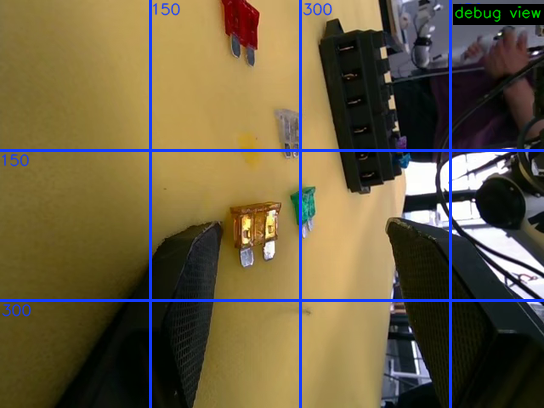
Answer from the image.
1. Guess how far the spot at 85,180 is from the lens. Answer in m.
0.065 m
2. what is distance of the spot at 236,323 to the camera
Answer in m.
0.098 m
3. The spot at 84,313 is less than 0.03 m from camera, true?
nope
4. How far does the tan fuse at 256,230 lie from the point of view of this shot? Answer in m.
0.108 m
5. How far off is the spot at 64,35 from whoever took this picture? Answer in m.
0.062 m
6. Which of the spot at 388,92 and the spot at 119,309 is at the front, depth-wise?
the spot at 119,309
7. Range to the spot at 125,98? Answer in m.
0.073 m
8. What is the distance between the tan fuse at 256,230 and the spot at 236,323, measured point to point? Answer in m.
0.029 m
